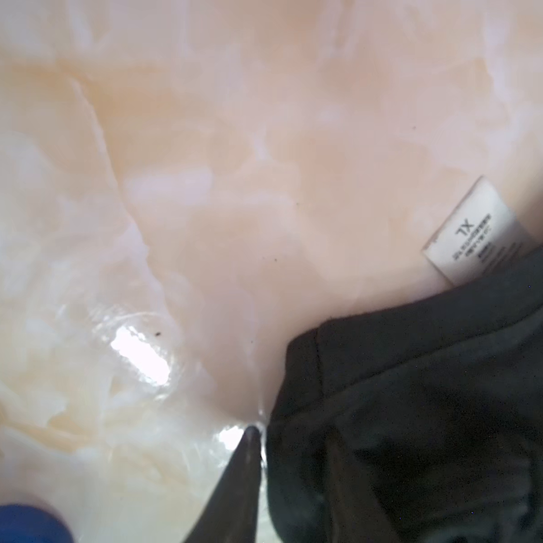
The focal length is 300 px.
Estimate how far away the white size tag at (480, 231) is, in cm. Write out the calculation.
Actual span ≈ 3.1 cm
Opposite edges: (434, 267), (510, 209)
Span in pixels = √((510 - 434)² + (267 - 209)²) = 96 px
Distance = focal length · actual span / span in pixels = 300 · 3.1 / 96 = 9.7 cm
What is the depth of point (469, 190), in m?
0.098
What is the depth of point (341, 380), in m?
0.092
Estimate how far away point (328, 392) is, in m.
0.091
